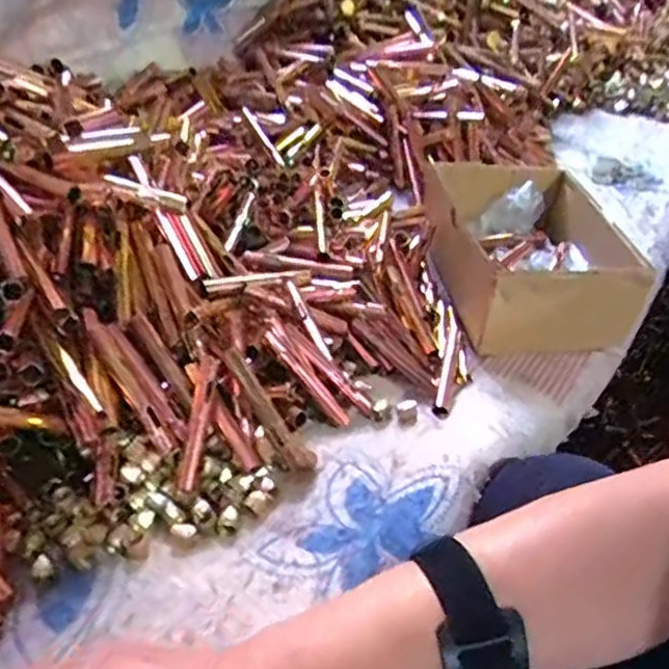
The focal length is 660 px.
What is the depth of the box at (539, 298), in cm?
55.7
